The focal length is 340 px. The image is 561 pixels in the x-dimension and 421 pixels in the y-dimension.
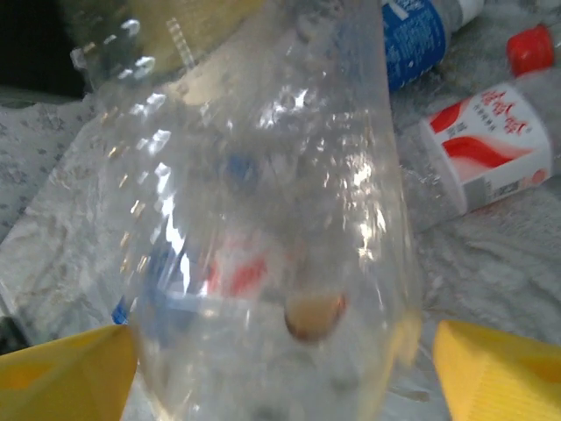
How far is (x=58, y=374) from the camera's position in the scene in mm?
65

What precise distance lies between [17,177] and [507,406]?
748 millimetres

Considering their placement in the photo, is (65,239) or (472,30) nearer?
(472,30)

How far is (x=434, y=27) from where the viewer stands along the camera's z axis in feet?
0.846

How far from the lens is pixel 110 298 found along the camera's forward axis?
37.9 centimetres

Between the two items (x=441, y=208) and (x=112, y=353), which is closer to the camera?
(x=112, y=353)

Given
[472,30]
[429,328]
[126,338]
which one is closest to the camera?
[126,338]

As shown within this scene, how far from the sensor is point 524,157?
0.180 m

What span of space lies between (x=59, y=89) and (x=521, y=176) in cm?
21.7

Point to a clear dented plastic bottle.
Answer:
(264, 220)

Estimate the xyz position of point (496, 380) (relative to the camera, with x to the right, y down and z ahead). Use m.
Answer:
(0.043, 0.034, 0.069)

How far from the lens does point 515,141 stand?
17.9 cm

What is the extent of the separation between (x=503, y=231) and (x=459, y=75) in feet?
0.459

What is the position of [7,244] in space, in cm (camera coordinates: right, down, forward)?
(-45.3, 5.5, 56.0)

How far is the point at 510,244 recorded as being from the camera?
21.4cm

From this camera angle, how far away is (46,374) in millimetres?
65

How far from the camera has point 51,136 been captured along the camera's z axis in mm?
619

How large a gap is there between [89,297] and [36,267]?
15.5 cm
